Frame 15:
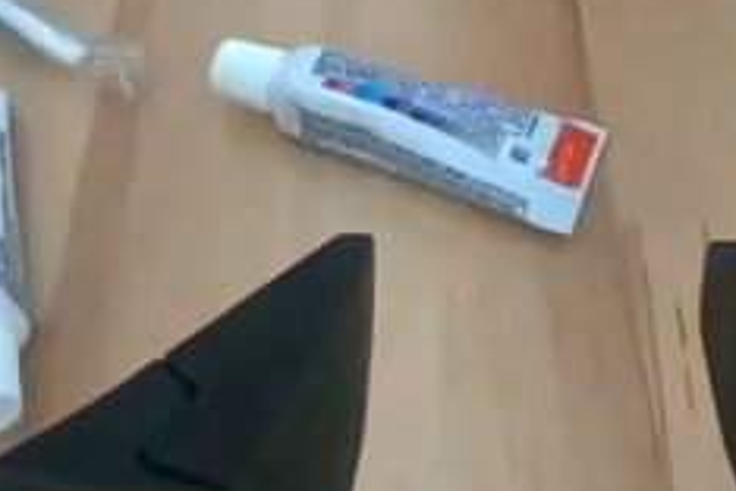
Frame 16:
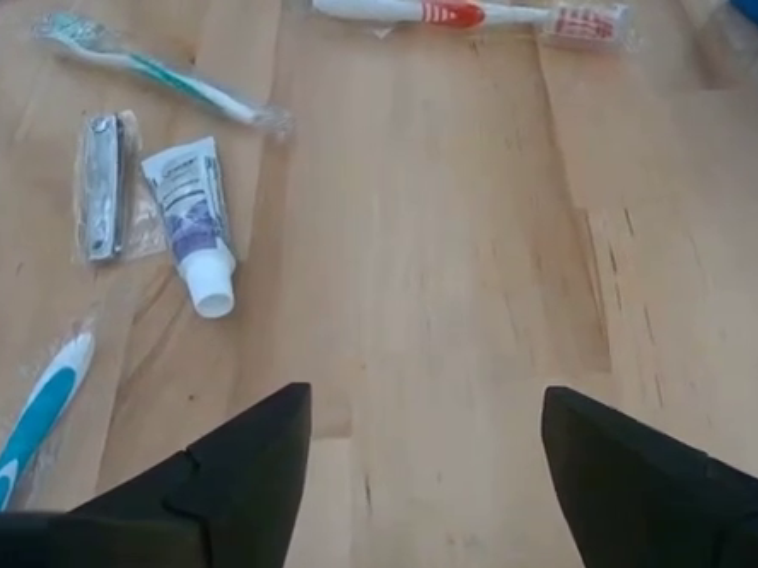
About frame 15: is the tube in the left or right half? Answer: Right
